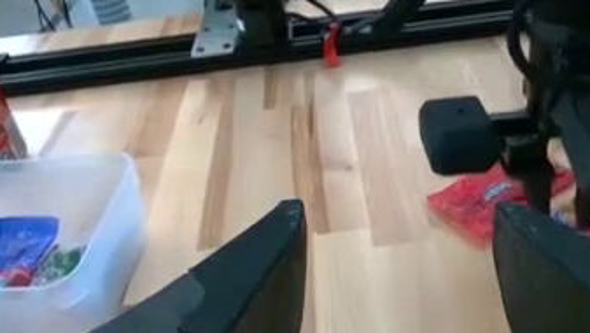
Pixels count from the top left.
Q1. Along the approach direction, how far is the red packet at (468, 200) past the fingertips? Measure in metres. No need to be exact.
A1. 0.29

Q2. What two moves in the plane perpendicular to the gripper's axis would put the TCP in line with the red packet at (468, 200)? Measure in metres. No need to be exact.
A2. right: 0.08 / down: 0.15

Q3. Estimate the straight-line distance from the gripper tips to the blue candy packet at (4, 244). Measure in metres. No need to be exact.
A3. 0.40

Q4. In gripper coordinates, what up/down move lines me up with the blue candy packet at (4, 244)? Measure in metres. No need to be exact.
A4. down: 0.16

